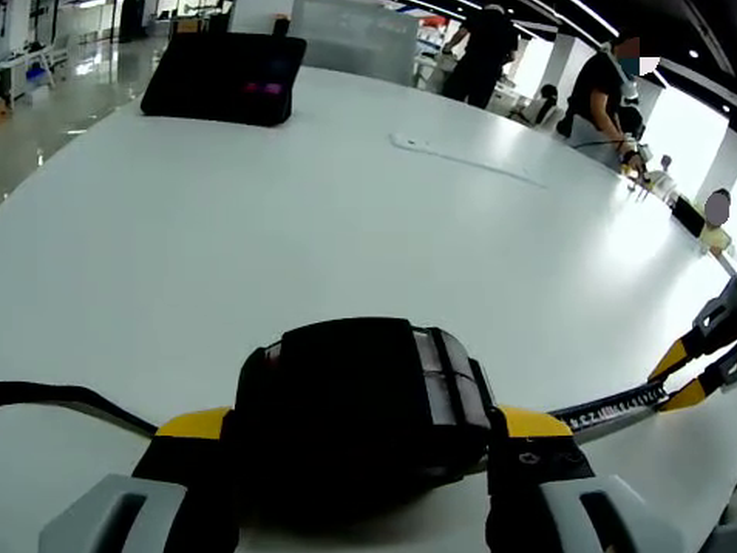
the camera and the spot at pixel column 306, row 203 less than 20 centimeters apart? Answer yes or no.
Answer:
No
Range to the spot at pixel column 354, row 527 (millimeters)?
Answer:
112 millimeters.
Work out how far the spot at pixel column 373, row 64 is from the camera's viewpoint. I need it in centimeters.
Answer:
Roughly 96.9 centimeters.
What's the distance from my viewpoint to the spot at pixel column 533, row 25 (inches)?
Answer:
Close to 171.5 inches.
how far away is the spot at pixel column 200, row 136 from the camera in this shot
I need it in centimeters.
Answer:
It's 34.0 centimeters away.
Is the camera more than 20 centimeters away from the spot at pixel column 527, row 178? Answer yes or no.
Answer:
Yes
